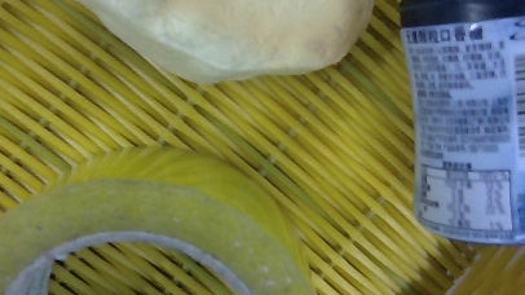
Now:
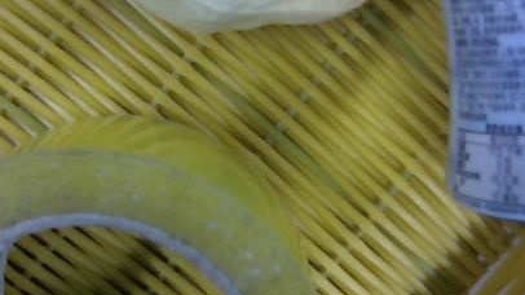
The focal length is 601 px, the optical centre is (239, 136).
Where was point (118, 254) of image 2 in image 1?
[127, 272]
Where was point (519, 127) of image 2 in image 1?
[468, 164]
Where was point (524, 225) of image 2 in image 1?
[479, 245]
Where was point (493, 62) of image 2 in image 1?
[447, 111]
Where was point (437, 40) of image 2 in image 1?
[405, 86]
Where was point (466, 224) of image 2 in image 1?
[434, 243]
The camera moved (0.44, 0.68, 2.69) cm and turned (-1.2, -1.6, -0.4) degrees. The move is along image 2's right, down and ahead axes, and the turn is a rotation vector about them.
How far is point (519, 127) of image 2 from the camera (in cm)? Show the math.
Same point in image 1: (468, 164)
Lens distortion: small
With the camera's turn undone = (468, 164) rotated by (1.2, 1.6, 0.4) degrees = (487, 153)
Shift in x = 487 - 519 = -32 px
Pixels from centre = 487 - 239 = 248 px
Depth = (focal length * move right - pixels from centre * move ahead) / shift = (601 * 0.44 - 248 * 2.69) / (-32) = (264.44 - 667.12) / (-32) = -402.68 / (-32) = 12.6 cm
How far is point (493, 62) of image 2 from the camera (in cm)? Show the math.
Same point in image 1: (447, 111)
Lens distortion: small
With the camera's turn undone = (447, 111) rotated by (1.2, 1.6, 0.4) degrees = (466, 100)
Shift in y = 100 - 62 = 38 px
Pixels from centre = 100 - 136 = -36 px
Depth = (focal length * move down - pixels from centre * move ahead) / shift = (601 * 0.68 - (-36) * 2.69) / 38 = (408.68 - (-96.84)) / 38 = 505.52 / 38 = 13.3 cm
